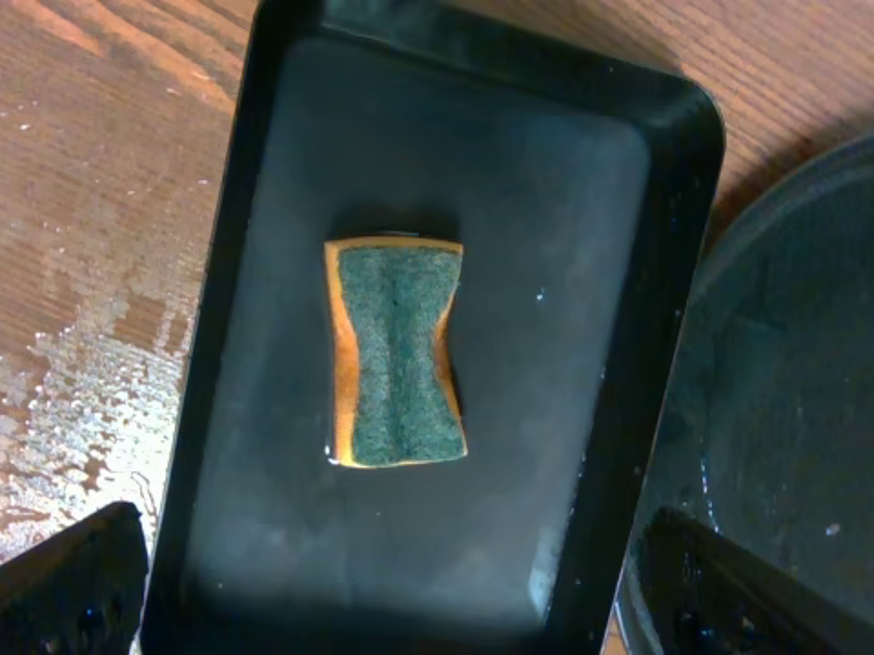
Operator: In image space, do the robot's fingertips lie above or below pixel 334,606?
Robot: above
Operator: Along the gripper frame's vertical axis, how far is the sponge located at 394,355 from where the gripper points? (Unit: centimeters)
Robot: 4 cm down
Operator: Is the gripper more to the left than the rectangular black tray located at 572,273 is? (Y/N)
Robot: Y
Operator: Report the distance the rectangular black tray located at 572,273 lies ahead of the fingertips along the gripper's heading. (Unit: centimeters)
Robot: about 18 cm
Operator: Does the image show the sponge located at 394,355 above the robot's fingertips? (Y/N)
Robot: Y
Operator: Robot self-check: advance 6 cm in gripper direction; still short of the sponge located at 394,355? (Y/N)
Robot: Y
